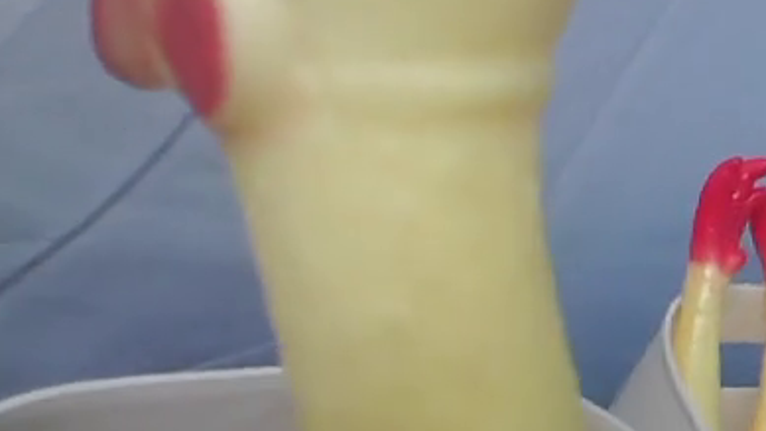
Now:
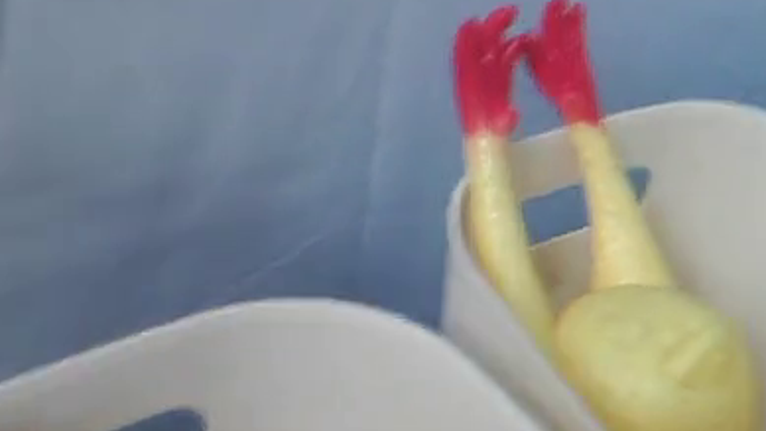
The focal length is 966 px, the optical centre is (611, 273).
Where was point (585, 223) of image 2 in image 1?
[756, 383]
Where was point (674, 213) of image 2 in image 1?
out of view
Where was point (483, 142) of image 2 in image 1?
[708, 273]
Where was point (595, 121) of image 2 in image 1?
out of view
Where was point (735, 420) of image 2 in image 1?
out of view
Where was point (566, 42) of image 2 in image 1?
out of view
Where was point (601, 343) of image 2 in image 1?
out of view
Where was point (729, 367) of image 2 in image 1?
out of view
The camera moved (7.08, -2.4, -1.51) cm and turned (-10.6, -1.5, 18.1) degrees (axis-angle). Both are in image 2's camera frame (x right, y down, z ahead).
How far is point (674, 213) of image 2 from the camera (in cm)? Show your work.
Match in image 1: out of view, so can't triangulate
Estimated depth ≈ 42.6 cm
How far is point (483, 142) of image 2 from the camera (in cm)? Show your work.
Match in image 1: (708, 273)
Lens distortion: small
Without the rotation = (708, 273) rotated by (10.6, 1.5, -18.1) degrees = (702, 60)
Disparity in x = 702 - 483 = 219 px
Pixels from centre = 702 - 611 = 91 px
Depth = (focal length * move right - pixels from centre * move ahead) / disparity = (966 * 7.08 - 91 * (-1.51)) / 219 = (6839.28 - (-137.41)) / 219 = 6976.69 / 219 = 31.9 cm
